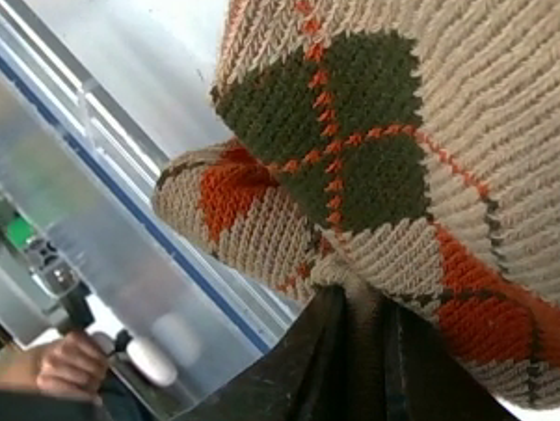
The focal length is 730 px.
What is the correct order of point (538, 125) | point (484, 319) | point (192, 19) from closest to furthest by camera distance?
point (538, 125) < point (484, 319) < point (192, 19)

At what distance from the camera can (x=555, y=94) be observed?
67mm

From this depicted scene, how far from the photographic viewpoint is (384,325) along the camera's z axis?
0.119m

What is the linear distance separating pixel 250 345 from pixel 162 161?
127 millimetres

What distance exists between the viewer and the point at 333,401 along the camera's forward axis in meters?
0.103

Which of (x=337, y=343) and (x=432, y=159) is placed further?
(x=337, y=343)

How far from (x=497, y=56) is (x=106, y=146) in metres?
0.264

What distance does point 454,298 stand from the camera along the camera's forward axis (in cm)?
10.4

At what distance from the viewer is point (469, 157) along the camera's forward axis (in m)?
0.081

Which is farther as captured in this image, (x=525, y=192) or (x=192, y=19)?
(x=192, y=19)

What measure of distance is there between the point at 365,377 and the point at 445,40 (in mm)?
63

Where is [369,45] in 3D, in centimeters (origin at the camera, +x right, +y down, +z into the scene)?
(1.0, -1.8, 8.2)

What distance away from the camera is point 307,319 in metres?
0.121

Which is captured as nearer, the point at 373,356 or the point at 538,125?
the point at 538,125

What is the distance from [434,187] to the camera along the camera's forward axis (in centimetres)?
8.9

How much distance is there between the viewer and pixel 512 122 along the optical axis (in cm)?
7.3

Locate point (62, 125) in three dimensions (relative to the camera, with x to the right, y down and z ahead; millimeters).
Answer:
(-97, -38, 348)

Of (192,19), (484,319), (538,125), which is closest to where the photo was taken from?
(538,125)

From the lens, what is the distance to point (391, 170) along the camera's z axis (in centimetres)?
9.3

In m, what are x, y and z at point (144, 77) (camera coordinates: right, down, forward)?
(-0.041, -0.041, 0.232)

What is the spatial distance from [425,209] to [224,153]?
0.204 ft

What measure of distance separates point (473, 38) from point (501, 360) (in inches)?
2.17

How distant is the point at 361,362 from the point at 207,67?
9.8 cm
